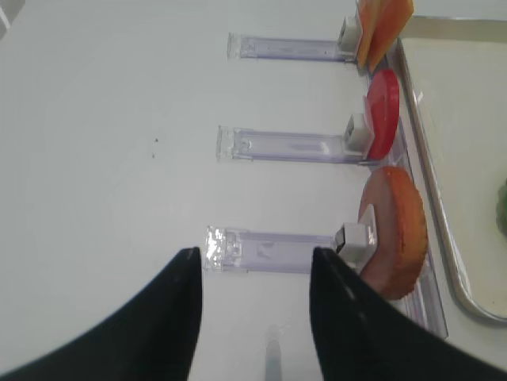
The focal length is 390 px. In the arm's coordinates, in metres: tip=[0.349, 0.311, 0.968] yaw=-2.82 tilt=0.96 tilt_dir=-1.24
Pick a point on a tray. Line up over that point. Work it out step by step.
Tray: at (458, 110)
Going straight down, the gripper lands at: (257, 361)
Gap right in the image ≈ 0.220 m
Gap up in the image ≈ 0.247 m
Image right, in the arm's axes = (cos(yaw), sin(yaw)) = (cos(-2.82), sin(-2.82)) = (-0.949, -0.316)
Image up, in the arm's axes = (-sin(yaw), cos(yaw)) = (0.316, -0.949)
Move = gap right × image right + gap up × image up = 0.220 × (-0.949, -0.316) + 0.247 × (0.316, -0.949) = (-0.131, -0.304) m
New position = tip + move = (0.349, 0.311) + (-0.131, -0.304) = (0.218, 0.007) m
Length of the move = √((-0.131)² + (-0.304)²) = 0.331 m
Lined up already (within 0.02 m)? 0.331 ≥ 0.02, so no
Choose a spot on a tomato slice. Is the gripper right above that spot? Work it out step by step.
Tomato slice: at (383, 98)
Going straight down, the gripper lands at: (257, 361)
Gap right in the image ≈ 0.109 m
Gap up in the image ≈ 0.194 m
Image right, in the arm's axes = (cos(yaw), sin(yaw)) = (cos(-2.82), sin(-2.82)) = (-0.949, -0.316)
Image up, in the arm's axes = (-sin(yaw), cos(yaw)) = (0.316, -0.949)
Move = gap right × image right + gap up × image up = 0.109 × (-0.949, -0.316) + 0.194 × (0.316, -0.949) = (-0.042, -0.219) m
New position = tip + move = (0.349, 0.311) + (-0.042, -0.219) = (0.307, 0.092) m
Length of the move = √((-0.042)² + (-0.219)²) = 0.223 m
Lined up (within 0.02 m)? 0.223 ≥ 0.02, so no
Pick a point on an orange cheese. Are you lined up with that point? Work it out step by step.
Orange cheese: at (397, 12)
Going straight down, the gripper lands at: (257, 361)
Gap right in the image ≈ 0.139 m
Gap up in the image ≈ 0.296 m
Image right, in the arm's axes = (cos(yaw), sin(yaw)) = (cos(-2.82), sin(-2.82)) = (-0.949, -0.316)
Image up, in the arm's axes = (-sin(yaw), cos(yaw)) = (0.316, -0.949)
Move = gap right × image right + gap up × image up = 0.139 × (-0.949, -0.316) + 0.296 × (0.316, -0.949) = (-0.038, -0.325) m
New position = tip + move = (0.349, 0.311) + (-0.038, -0.325) = (0.311, -0.014) m
Length of the move = √((-0.038)² + (-0.325)²) = 0.327 m
Lined up (within 0.02 m)? 0.327 ≥ 0.02, so no
